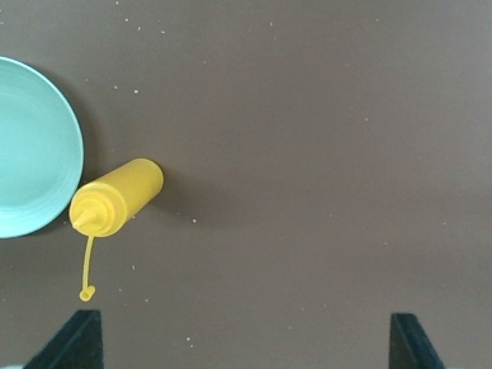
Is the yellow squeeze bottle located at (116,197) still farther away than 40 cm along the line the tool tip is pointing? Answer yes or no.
no
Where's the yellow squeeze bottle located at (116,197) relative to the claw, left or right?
left
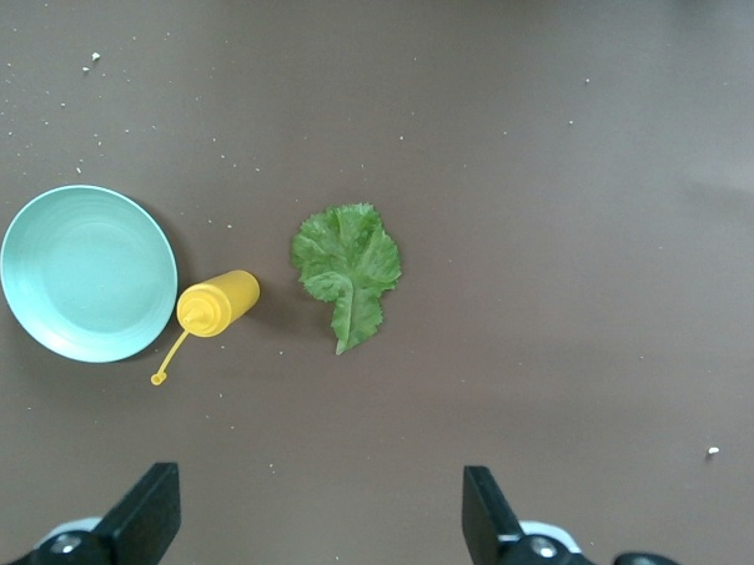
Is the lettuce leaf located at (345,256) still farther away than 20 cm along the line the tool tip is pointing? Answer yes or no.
yes
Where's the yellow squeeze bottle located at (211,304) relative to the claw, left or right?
left
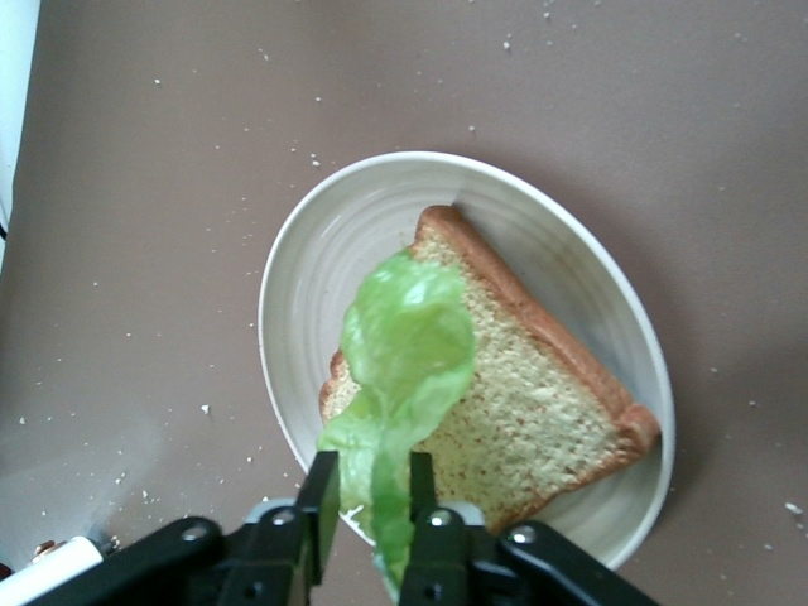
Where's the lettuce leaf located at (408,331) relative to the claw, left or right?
right
